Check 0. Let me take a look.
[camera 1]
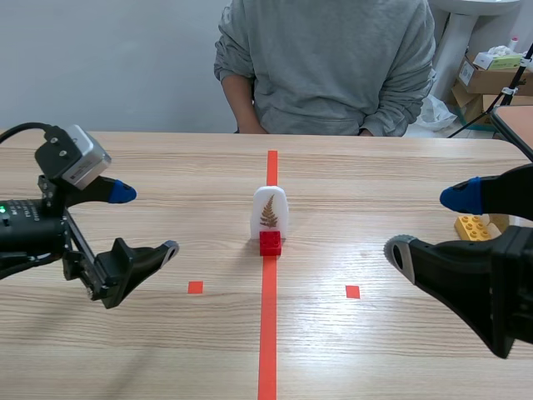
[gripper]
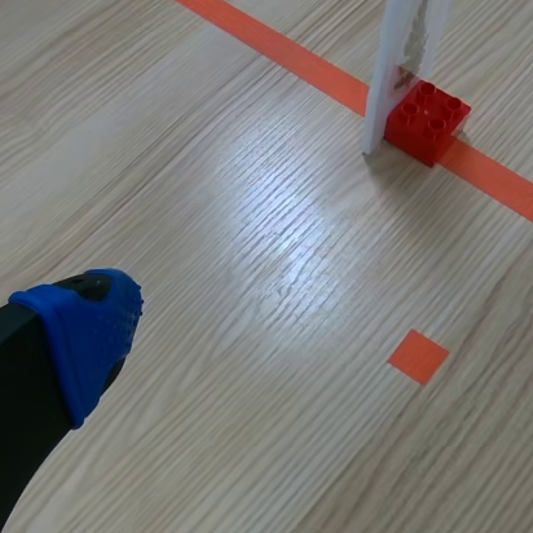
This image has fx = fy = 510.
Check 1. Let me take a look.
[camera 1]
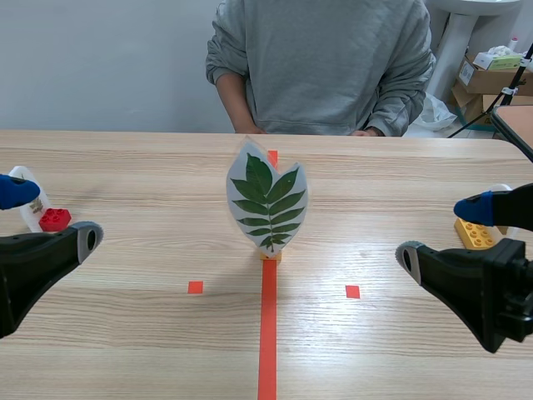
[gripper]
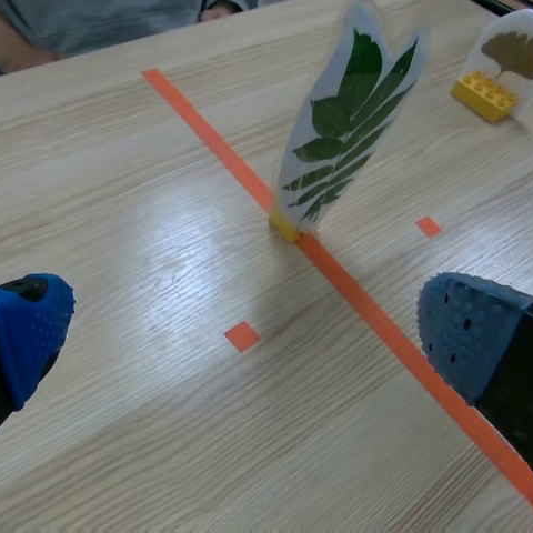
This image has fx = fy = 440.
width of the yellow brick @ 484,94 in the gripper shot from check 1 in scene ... 4.0 cm
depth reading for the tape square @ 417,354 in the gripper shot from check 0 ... 22.7 cm
